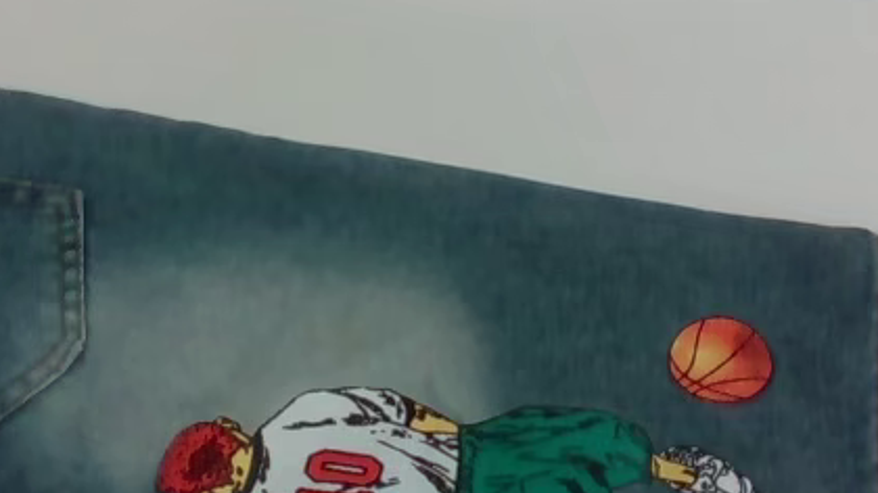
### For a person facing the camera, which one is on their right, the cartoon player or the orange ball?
the cartoon player

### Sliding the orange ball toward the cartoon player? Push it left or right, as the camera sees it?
left

